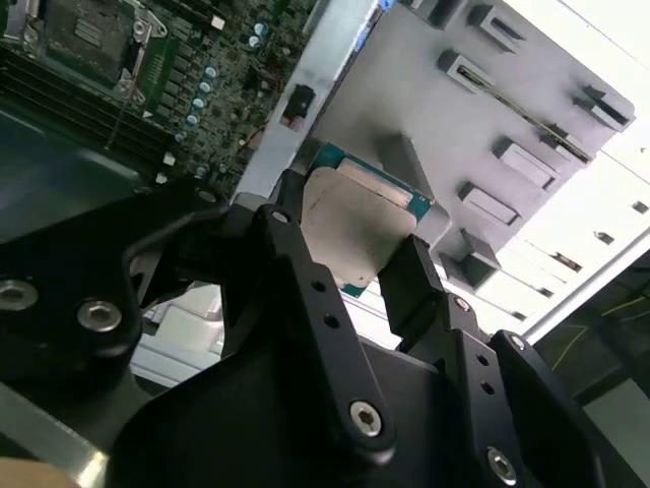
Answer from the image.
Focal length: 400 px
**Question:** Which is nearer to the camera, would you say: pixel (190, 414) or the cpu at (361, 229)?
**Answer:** pixel (190, 414)

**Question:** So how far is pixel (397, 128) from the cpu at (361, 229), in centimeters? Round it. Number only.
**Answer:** 22

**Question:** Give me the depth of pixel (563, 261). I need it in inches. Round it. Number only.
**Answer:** 16

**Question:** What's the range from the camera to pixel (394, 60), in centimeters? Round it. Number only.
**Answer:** 31

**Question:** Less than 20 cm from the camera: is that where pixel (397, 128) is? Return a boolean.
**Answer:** False

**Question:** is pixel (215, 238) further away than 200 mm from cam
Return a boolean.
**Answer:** False

